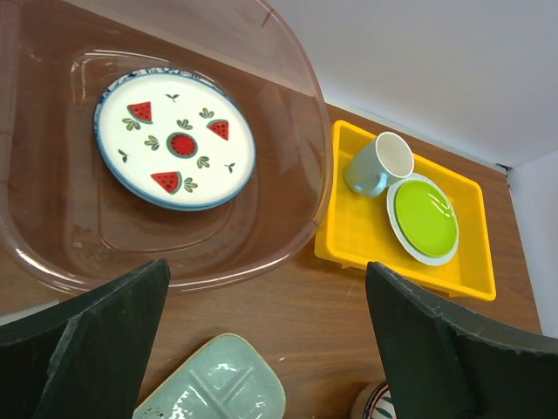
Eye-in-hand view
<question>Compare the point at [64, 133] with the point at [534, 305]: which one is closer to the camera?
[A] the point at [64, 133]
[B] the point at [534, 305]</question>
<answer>A</answer>
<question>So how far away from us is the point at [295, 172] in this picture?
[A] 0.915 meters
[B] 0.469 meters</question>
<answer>B</answer>
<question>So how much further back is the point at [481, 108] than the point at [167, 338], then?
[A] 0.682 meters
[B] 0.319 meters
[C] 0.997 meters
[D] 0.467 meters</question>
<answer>B</answer>
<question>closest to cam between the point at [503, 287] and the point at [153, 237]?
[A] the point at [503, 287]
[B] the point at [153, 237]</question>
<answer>B</answer>
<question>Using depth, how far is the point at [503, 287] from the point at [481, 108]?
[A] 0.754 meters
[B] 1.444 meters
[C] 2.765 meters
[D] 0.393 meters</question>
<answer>D</answer>
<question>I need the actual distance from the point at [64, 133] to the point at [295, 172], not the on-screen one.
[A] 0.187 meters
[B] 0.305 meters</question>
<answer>B</answer>
